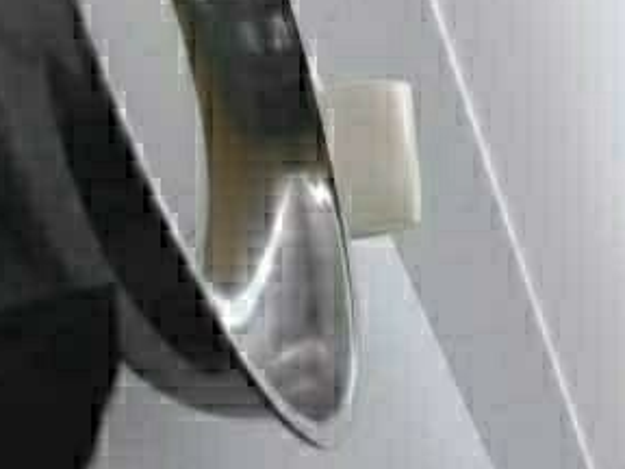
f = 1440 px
- point (235, 66) depth from viewpoint (inches): 21.1
- point (231, 1) distance from point (235, 66) (inches): 1.0
- dist point (296, 66) to point (291, 94) (inches): 0.4
- point (231, 1) depth from viewpoint (inches): 21.1
